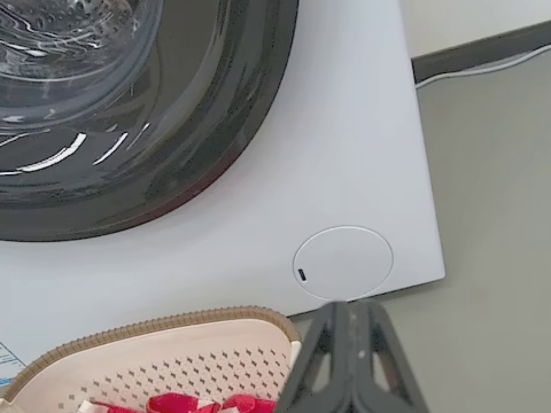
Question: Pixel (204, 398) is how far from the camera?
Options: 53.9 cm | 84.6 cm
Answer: 53.9 cm

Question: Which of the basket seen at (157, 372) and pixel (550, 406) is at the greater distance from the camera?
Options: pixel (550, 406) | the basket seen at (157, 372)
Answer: the basket seen at (157, 372)

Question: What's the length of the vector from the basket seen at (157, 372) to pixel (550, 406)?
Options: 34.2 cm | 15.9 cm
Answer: 34.2 cm

